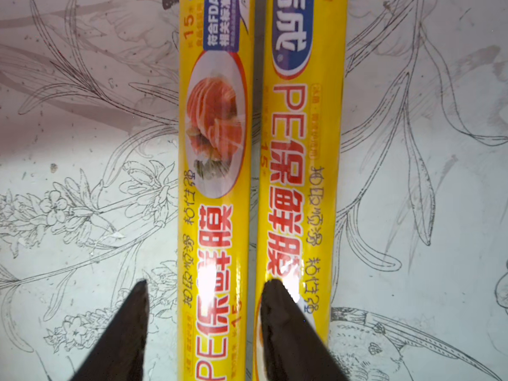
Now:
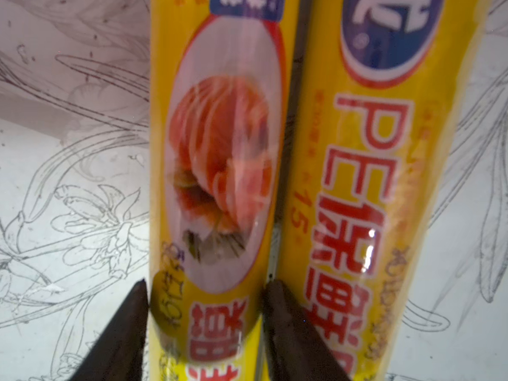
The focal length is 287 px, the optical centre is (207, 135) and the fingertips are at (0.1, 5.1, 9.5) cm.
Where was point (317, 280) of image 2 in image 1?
[274, 193]
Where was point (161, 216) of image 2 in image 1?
[183, 157]
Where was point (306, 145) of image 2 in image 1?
[263, 117]
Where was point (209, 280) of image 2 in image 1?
[208, 189]
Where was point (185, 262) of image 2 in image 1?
[195, 179]
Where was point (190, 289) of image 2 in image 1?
[198, 196]
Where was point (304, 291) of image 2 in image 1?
[268, 203]
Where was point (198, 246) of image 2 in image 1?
[202, 169]
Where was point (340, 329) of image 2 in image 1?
[289, 222]
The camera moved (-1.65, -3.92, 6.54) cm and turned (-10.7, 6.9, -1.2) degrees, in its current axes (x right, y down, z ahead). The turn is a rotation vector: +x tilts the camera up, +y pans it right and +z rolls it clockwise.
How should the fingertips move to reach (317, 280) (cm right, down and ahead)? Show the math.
Same point in image 1: (274, 193)
Lens distortion: small
Without the rotation = (274, 193) rotated by (10.7, -6.9, 1.2) degrees = (237, 139)
Shift in y = 139 - 280 = -141 px
Pixels from centre = 139 - 135 = 4 px
Depth = (focal length · move down - pixels from centre · move ahead) / shift = (287 · (-3.92) - 4 · 6.54) / (-141) = (-1125.04 - 26.16) / (-141) = -1151.2 / (-141) = 8.2 cm
Right of the camera ≈ 3.2 cm
Down from the camera ≈ 3.9 cm
From the fingertips = (right, down, depth) - fingertips = (3.2, 3.9, 8.2) - (0.1, 5.1, 9.5) = (3.1, -1.2, -1.3) cm
Is that point where the fingertips would close? maybe
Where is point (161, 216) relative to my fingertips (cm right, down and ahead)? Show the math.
Same point in image 1: (183, 157)
Lens distortion: small
Without the rotation = (183, 157) rotated by (10.7, -6.9, 1.2) degrees = (148, 102)
Shift in y = 102 - 216 = -114 px
Pixels from centre = 102 - 135 = -33 px
Depth = (focal length · move down - pixels from centre · move ahead) / shift = (287 · (-3.92) - (-33) · 6.54) / (-114) = (-1125.04 - (-215.82)) / (-114) = -909.22 / (-114) = 8.0 cm
Right of the camera ≈ -1.3 cm
Down from the camera ≈ 2.1 cm
From the fingertips = (right, down, depth) - fingertips = (-1.3, 2.1, 8.0) - (0.1, 5.1, 9.5) = (-1.4, -3.0, -1.5) cm
Is that point where the fingertips would close? no
